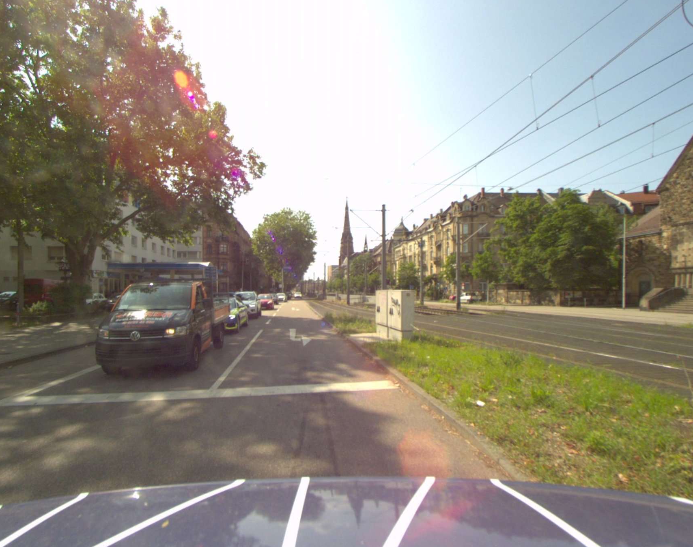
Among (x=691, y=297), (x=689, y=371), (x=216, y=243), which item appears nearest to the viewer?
(x=689, y=371)

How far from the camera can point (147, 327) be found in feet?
21.7

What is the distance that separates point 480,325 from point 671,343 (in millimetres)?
6135

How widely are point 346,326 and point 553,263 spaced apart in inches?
1258

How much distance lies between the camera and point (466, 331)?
14468 millimetres

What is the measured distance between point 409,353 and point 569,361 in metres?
3.46

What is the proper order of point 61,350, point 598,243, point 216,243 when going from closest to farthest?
point 61,350 < point 598,243 < point 216,243

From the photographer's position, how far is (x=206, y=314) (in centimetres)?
771

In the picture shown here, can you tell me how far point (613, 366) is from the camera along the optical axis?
8262 millimetres

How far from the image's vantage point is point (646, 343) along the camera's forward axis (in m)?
12.0

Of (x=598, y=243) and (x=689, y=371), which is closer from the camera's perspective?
(x=689, y=371)

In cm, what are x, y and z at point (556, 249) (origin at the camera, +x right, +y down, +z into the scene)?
(2071, -231, 4015)

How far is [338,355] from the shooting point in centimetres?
956

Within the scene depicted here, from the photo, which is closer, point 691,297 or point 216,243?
point 691,297

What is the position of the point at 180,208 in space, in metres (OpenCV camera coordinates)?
(-11.64, -4.53, 24.71)

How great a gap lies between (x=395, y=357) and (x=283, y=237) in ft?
235

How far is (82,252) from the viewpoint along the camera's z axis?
2368 cm

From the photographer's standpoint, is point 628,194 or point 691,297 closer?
point 691,297

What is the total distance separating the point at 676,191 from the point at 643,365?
37005 mm

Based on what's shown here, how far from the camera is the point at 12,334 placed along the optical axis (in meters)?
12.5

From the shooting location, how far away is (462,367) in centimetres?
707

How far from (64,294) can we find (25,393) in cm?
1618

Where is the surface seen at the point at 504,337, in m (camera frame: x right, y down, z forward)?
(5.13, 2.17, 12.87)
